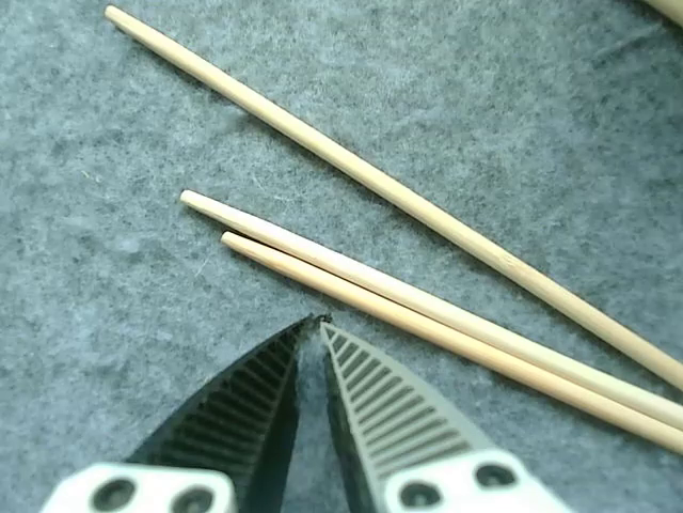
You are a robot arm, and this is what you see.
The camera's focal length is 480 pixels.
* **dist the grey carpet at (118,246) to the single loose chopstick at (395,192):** 3.2 inches
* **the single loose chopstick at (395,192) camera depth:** 5.1 inches
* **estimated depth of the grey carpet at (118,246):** 5.5 inches
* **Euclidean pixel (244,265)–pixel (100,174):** 2.0 inches
